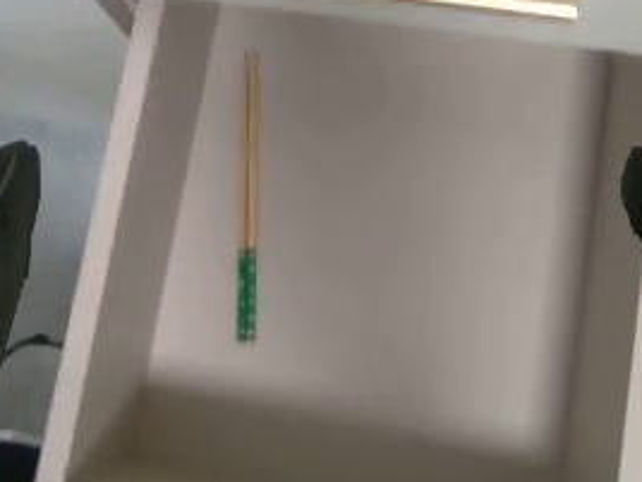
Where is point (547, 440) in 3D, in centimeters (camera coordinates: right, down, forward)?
(16.3, 14.4, 59.1)

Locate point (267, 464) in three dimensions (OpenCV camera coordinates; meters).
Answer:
(-0.043, 0.168, 0.607)

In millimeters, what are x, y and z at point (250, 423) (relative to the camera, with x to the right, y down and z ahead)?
(-56, 139, 614)

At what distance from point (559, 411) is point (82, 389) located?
33.9cm

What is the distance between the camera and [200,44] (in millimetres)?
612

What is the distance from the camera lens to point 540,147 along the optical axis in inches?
24.19

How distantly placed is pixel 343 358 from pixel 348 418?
0.147 feet

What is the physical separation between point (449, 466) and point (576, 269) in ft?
0.573

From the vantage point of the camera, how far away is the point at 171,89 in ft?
1.842

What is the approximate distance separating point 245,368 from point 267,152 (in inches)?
6.85

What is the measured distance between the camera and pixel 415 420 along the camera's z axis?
60.5 cm

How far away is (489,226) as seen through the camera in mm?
618

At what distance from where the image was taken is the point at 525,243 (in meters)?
0.614

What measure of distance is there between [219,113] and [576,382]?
0.344 meters

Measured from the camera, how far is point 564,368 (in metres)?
0.599

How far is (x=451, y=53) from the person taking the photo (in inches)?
24.44

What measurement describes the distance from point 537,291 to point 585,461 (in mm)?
130

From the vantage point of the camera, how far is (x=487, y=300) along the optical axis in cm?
61.3
